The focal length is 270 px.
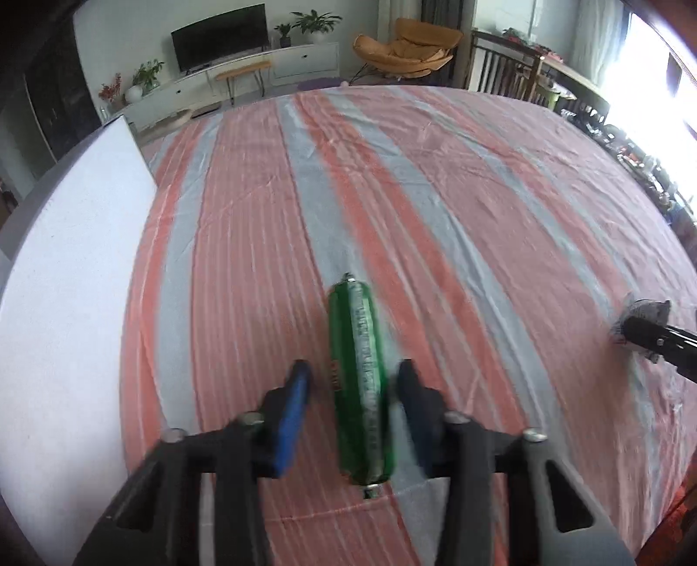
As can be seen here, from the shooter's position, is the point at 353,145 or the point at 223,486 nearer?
the point at 223,486

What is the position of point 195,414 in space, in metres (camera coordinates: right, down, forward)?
(-0.081, 0.059, 0.111)

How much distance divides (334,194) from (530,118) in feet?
1.536

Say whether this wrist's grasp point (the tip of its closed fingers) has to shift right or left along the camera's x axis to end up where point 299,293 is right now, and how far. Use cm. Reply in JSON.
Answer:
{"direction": "left", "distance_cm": 2.9}

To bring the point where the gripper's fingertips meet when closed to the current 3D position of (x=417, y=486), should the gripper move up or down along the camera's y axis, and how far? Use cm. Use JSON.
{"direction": "down", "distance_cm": 5.0}

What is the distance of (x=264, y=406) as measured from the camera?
8.3 cm

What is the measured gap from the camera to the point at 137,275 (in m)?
0.155

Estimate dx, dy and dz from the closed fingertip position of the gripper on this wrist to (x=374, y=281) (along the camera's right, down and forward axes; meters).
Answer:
(0.013, -0.045, 0.020)

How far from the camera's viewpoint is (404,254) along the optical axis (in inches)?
6.32

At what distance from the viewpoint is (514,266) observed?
0.515 feet

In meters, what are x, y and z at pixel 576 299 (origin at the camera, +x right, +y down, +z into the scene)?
(0.163, 0.001, 0.144)

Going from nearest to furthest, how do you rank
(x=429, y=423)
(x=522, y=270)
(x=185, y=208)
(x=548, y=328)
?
(x=429, y=423)
(x=548, y=328)
(x=522, y=270)
(x=185, y=208)

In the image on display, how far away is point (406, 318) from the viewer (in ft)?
0.456

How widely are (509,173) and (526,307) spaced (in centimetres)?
16.0

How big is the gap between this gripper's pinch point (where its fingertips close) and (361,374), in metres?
0.028

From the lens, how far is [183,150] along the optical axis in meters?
0.252

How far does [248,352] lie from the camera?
13.0 centimetres

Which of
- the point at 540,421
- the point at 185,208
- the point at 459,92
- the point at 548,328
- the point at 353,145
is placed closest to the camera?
the point at 540,421

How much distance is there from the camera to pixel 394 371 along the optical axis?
125 mm

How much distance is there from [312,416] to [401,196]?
160 mm

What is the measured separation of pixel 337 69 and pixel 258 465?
9.034ft

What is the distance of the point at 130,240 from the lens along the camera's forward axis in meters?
0.157

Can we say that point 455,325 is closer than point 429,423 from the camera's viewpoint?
No

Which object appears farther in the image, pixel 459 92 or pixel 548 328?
pixel 459 92

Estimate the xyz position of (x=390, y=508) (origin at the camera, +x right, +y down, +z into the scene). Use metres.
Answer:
(0.017, 0.093, 0.092)

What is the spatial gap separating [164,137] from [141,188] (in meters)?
0.226

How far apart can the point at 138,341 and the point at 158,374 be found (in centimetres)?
3.1
